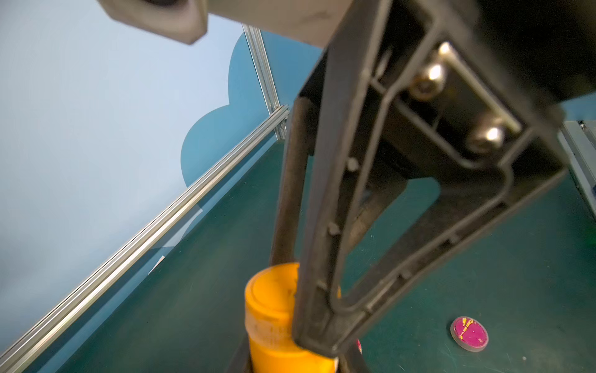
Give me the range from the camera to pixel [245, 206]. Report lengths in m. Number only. 0.533
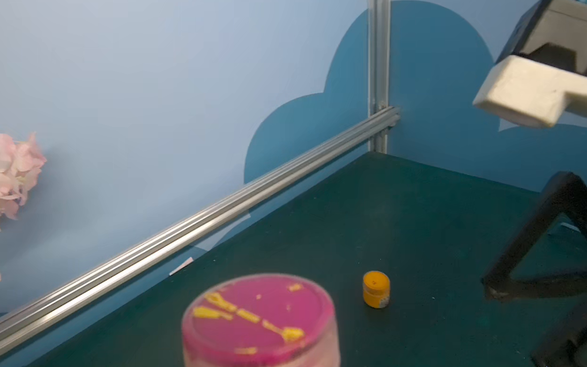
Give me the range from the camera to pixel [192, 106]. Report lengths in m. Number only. 0.485
